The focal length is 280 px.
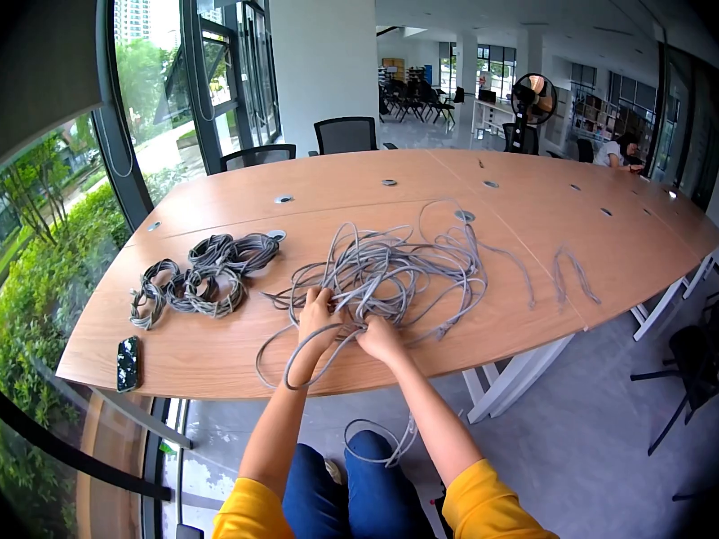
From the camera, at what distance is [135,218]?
3.143 ft

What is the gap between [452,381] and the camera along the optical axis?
1098 mm

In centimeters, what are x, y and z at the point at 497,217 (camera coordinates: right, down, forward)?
(45.6, -17.4, 82.8)

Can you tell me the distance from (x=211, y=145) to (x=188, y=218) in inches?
56.04

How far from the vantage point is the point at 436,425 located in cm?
30.4

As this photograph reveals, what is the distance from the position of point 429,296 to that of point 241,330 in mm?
395

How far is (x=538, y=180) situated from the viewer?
1.164 m

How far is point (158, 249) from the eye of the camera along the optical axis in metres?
0.815

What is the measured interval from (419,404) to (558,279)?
0.529 metres

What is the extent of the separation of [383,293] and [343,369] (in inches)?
7.39

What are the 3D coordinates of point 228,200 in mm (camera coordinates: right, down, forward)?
(-525, -275, 996)

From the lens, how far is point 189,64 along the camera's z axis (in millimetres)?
1433

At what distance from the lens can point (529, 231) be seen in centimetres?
76.1

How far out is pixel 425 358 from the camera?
0.461 meters

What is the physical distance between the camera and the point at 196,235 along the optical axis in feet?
2.770

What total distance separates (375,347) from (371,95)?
7.084 feet

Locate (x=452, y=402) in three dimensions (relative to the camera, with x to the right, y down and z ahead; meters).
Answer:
(0.427, 0.611, 1.118)

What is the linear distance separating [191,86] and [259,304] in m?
2.341
